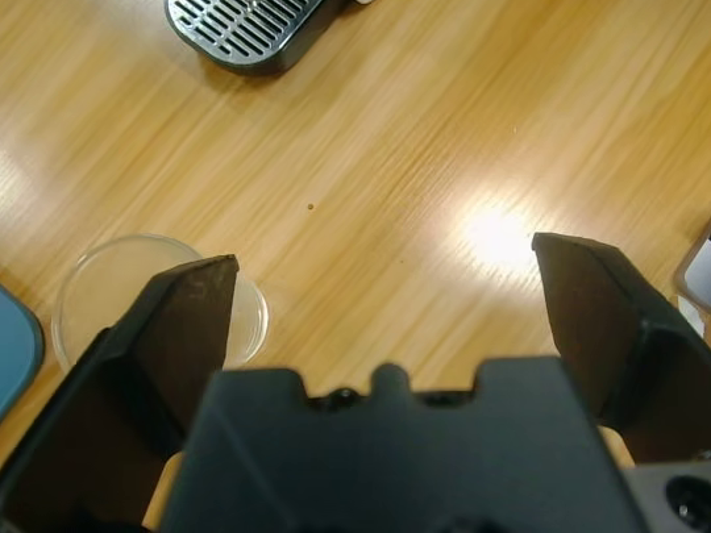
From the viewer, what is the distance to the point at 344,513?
3.9cm

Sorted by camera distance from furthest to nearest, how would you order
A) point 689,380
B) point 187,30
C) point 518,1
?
point 518,1 → point 187,30 → point 689,380

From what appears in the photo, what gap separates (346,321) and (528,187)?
0.492 ft

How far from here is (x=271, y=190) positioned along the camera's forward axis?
261 millimetres

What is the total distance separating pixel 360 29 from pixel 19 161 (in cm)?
24.1

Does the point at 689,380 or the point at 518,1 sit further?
the point at 518,1

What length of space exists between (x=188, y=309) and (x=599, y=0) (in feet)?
1.121

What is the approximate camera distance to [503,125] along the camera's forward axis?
10.35 inches

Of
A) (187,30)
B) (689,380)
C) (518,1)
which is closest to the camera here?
(689,380)

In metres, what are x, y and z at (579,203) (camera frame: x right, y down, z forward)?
(0.150, -0.042, 0.255)

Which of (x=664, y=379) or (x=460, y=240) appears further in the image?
(x=460, y=240)

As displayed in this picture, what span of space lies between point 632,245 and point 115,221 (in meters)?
0.338

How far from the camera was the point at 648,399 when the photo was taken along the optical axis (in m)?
0.074

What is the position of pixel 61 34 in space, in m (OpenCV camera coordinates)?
(-0.198, -0.156, 0.278)

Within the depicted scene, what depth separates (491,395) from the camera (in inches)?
1.98

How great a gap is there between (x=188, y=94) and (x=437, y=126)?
16.6cm

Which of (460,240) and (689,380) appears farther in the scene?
(460,240)

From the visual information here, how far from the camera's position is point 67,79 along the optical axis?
274mm

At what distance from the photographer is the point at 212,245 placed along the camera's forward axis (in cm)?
25.8

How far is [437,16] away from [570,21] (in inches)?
3.70

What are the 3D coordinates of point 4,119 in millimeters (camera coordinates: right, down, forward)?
(-232, -97, 271)

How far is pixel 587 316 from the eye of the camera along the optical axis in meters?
0.089

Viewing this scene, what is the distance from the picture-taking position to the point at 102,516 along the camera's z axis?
0.229 feet
